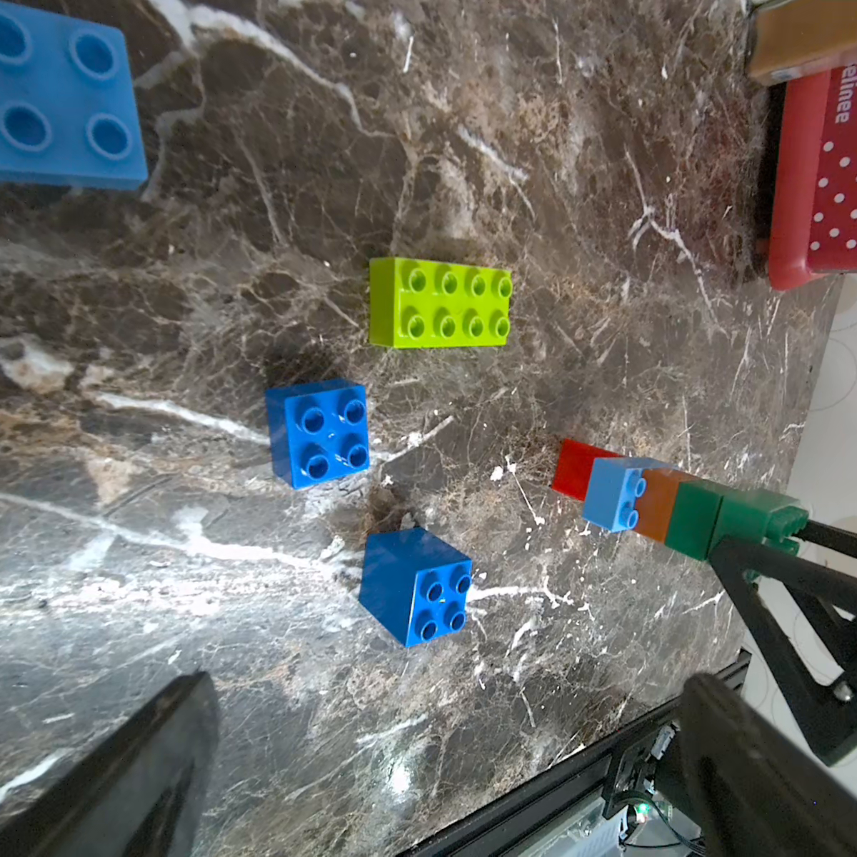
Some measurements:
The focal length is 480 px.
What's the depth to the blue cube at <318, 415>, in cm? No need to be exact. about 17 centimeters
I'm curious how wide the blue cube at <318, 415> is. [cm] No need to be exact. about 3 centimeters
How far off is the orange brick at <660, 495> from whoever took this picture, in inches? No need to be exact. about 9 inches
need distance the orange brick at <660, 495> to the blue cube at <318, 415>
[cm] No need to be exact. about 17 centimeters
